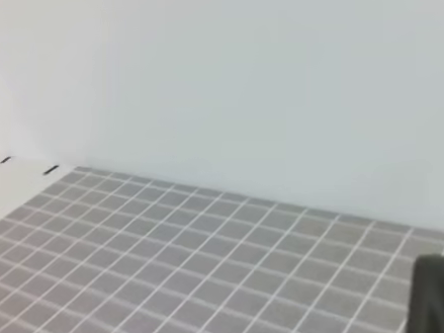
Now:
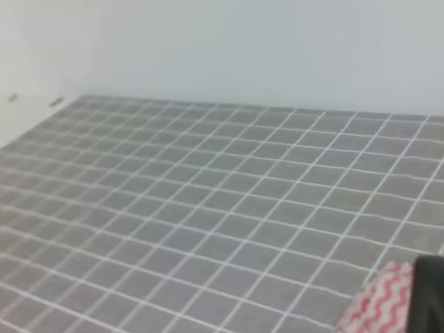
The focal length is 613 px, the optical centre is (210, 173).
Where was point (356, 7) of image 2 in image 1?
out of view
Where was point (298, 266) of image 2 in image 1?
out of view
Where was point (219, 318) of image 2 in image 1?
out of view
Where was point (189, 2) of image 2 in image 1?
[257, 97]
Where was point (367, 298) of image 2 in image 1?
out of view
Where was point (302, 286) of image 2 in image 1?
out of view
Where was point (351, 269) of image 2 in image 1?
out of view
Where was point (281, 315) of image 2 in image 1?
out of view
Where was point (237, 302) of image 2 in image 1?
out of view
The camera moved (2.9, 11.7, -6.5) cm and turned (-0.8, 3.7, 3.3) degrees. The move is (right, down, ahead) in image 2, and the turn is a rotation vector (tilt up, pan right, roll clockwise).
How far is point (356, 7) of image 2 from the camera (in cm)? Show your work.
Match in image 1: out of view, so can't triangulate
Estimated depth ~ 68.6 cm
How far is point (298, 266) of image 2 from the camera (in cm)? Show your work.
Match in image 1: out of view, so can't triangulate
Estimated depth ~ 56.5 cm
